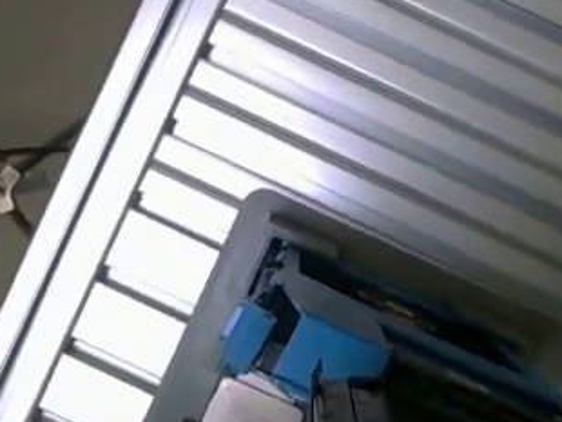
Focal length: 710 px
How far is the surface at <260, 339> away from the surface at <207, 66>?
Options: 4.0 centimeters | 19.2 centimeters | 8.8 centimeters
19.2 centimeters

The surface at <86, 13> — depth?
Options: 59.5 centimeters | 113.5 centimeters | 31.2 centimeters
113.5 centimeters

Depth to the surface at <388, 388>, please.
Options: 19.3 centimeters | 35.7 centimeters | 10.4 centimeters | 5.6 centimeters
19.3 centimeters

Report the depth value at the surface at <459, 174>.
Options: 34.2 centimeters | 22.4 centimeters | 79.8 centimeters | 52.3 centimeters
34.2 centimeters

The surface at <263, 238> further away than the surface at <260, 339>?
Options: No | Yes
Yes

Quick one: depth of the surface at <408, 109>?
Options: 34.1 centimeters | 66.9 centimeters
34.1 centimeters

